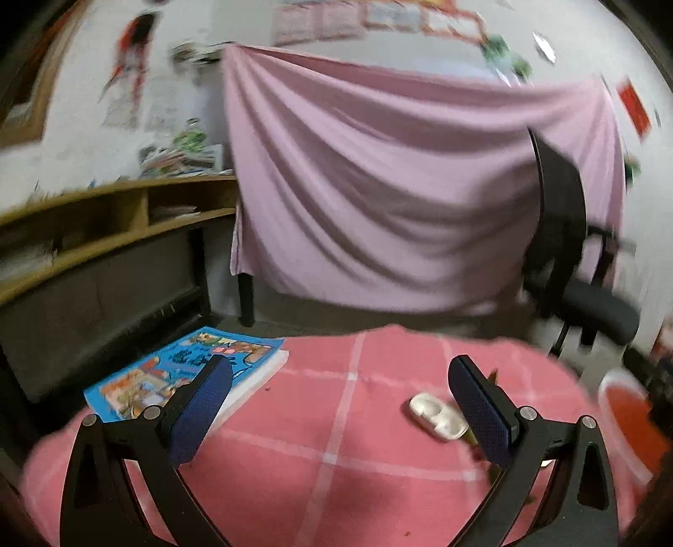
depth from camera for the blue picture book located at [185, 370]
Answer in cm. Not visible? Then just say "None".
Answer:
21.4
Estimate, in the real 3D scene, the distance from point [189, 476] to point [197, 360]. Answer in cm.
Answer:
13.5
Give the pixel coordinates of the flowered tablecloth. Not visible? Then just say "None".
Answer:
None
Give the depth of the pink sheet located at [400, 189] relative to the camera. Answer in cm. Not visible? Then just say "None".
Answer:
84.1
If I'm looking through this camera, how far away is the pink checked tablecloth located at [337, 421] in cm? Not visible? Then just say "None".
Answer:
18.5
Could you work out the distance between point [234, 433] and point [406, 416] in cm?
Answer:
14.0
